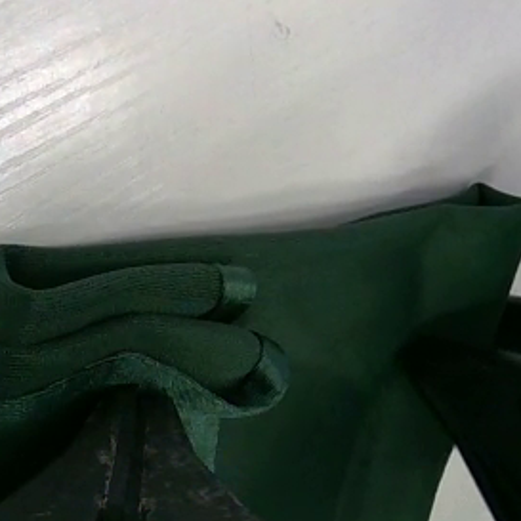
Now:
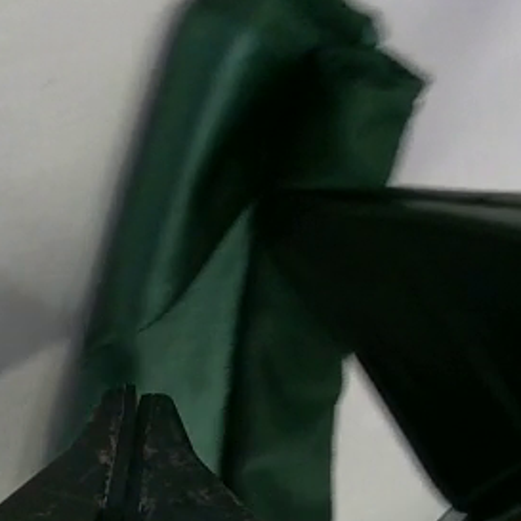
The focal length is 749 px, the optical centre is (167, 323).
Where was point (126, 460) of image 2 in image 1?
on the gripper
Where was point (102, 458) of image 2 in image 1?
on the gripper
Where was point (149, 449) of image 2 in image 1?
on the gripper
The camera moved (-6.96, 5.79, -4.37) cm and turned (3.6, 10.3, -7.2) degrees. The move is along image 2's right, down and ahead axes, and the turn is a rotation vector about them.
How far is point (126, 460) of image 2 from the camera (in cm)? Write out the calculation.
Match in image 1: it moves with the camera, so can't triangulate
Depth by eye ≈ 10.4 cm
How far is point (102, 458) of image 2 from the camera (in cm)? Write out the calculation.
Match in image 1: it moves with the camera, so can't triangulate
Depth by eye ≈ 10.5 cm
